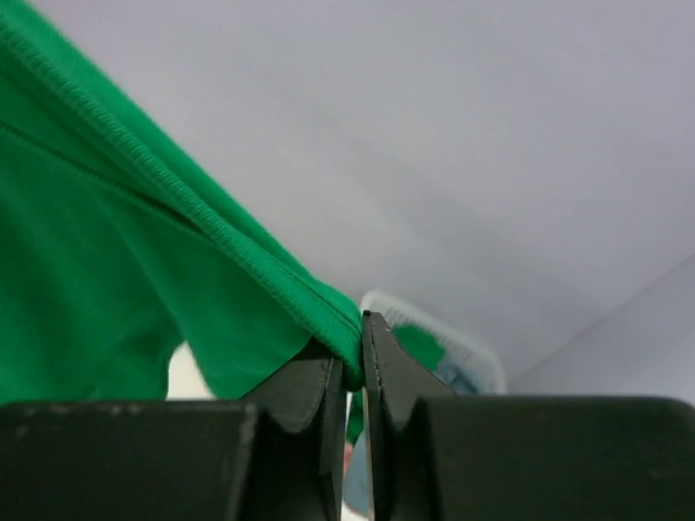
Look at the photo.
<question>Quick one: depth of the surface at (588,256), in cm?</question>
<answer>64 cm</answer>
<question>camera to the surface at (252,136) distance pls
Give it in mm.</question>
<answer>696 mm</answer>
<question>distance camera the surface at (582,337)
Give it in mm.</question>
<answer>695 mm</answer>
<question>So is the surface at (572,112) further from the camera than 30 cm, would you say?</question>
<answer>Yes</answer>
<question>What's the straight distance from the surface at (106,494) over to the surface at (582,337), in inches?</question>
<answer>30 in</answer>
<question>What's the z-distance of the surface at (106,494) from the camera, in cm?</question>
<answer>3 cm</answer>
